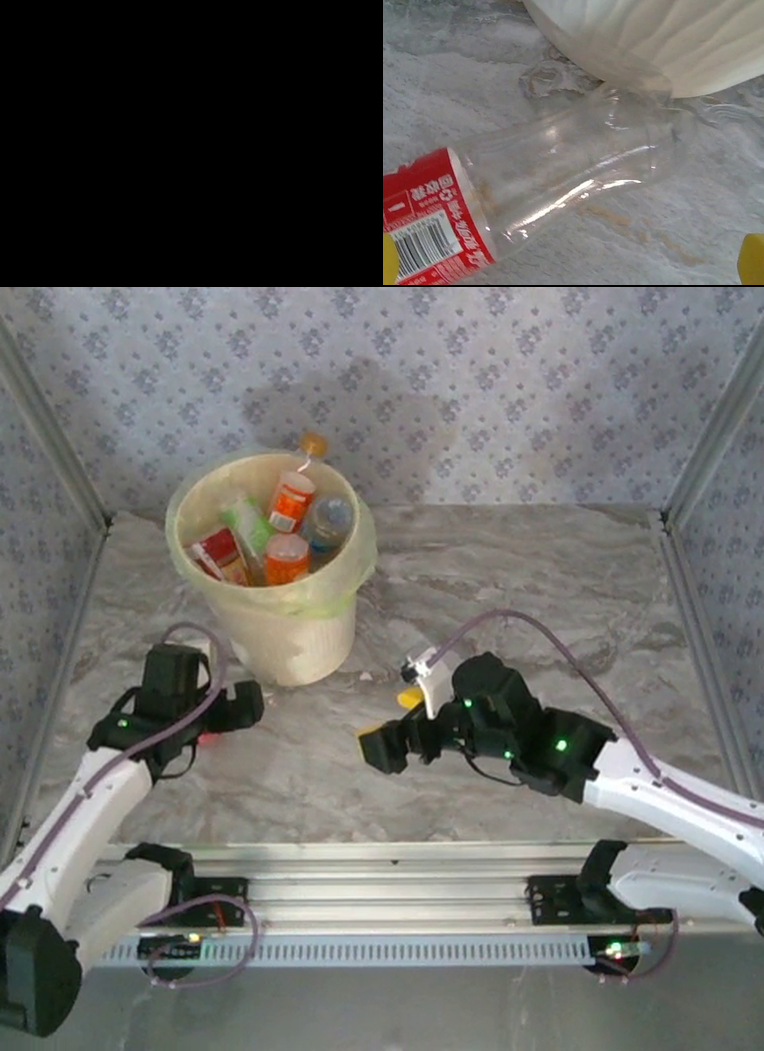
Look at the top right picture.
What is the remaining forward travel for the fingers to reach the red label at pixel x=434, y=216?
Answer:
About 39mm
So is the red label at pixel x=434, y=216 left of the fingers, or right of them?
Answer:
Left
